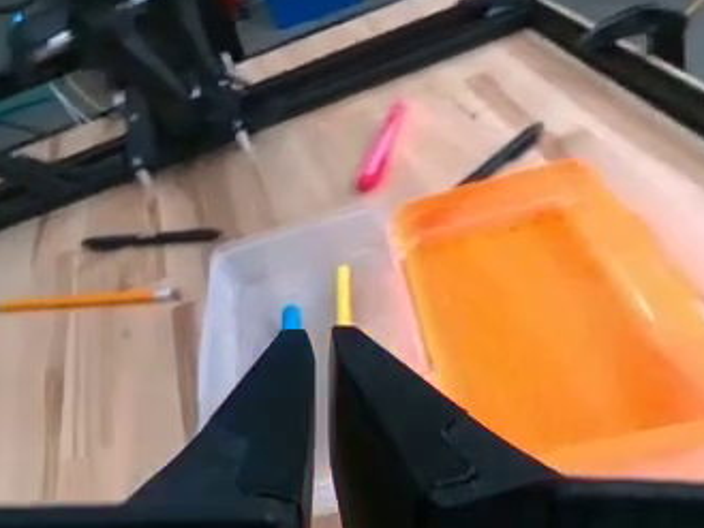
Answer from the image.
Give the depth of the spot at (696, 360) relative to the camera. Measure in millimeters.
386
What distance separates the spot at (219, 437) from the camera in millimeters?
68
Depth difference? the spot at (172, 150) vs. the spot at (546, 231). Measure in millimeters.
194
